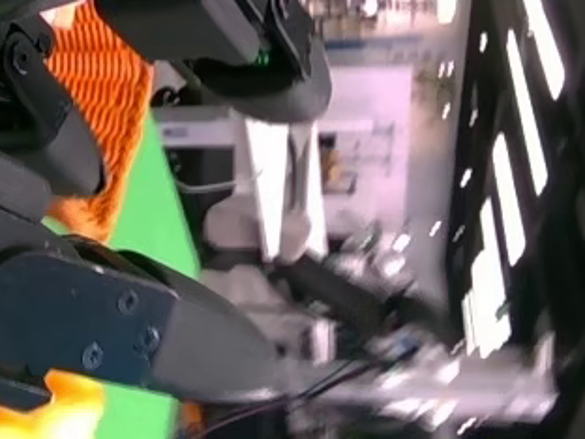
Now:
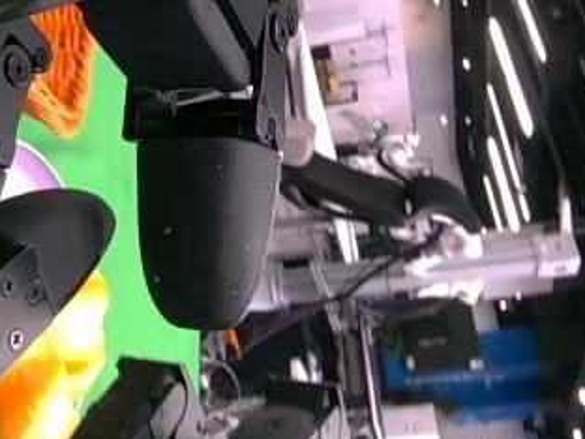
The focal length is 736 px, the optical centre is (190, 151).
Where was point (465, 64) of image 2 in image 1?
[465, 177]
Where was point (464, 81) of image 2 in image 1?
[461, 194]
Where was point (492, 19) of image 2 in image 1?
[498, 138]
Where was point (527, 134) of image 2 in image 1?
[516, 257]
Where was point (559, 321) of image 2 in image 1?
out of view
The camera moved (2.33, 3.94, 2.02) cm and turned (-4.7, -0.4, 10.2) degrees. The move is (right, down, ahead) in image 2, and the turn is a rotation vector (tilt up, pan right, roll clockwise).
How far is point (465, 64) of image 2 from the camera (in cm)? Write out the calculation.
Match in image 1: (465, 177)
Lens distortion: small
Without the rotation = (465, 177) rotated by (4.7, 0.4, -10.2) degrees = (467, 67)
Shift in y = 67 − 64 = 3 px, too small to triangulate
Depth ≈ 593.9 cm
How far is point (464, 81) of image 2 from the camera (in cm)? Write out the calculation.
Match in image 1: (461, 194)
Lens distortion: small
Without the rotation = (461, 194) rotated by (4.7, 0.4, -10.2) degrees = (465, 85)
Shift in y = 85 − 81 = 4 px, too small to triangulate
Depth ≈ 602.3 cm
